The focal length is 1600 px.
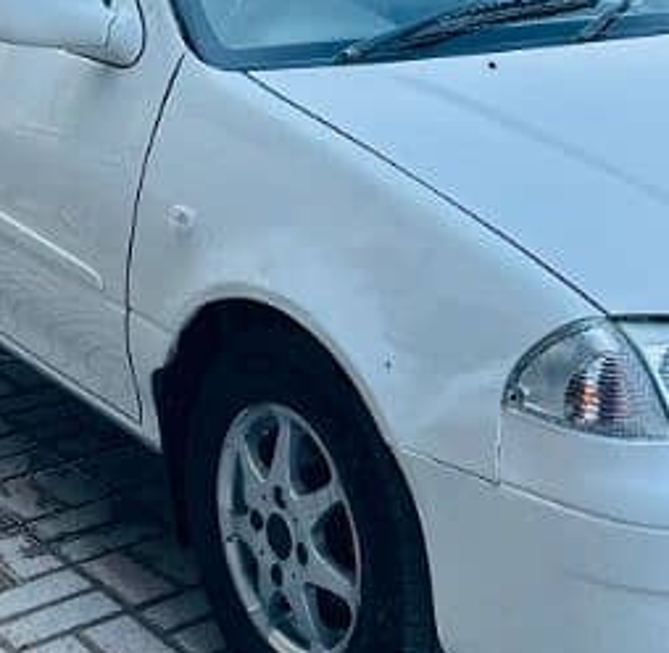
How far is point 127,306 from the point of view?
10.4 feet

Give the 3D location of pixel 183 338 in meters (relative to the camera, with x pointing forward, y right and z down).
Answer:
(3.04, -0.28, 0.02)

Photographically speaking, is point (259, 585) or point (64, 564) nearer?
point (259, 585)

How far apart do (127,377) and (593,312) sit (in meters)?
1.22

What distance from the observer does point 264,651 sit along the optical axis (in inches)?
118

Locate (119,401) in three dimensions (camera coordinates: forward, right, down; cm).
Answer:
(333, -44, 15)

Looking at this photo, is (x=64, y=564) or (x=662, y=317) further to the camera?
(x=64, y=564)

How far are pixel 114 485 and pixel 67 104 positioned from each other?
3.61ft

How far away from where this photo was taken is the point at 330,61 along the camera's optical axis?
3.08m

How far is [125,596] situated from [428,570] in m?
1.16

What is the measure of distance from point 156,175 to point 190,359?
0.36 meters

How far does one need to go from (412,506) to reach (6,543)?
1.52 m

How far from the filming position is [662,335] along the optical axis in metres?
2.35

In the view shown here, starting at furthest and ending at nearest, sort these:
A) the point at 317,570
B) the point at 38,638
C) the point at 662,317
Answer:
the point at 38,638 → the point at 317,570 → the point at 662,317

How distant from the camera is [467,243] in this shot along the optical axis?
2.47m

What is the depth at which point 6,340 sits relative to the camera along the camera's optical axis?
3.80 meters

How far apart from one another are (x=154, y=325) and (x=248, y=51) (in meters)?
0.56

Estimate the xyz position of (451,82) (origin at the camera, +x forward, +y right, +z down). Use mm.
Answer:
(2980, 220, -459)

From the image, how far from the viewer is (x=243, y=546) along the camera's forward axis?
9.93ft

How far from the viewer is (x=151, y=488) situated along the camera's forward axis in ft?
13.3

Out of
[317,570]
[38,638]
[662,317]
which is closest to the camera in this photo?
[662,317]

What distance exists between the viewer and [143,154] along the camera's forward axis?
3114 mm

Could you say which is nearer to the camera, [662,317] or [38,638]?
[662,317]
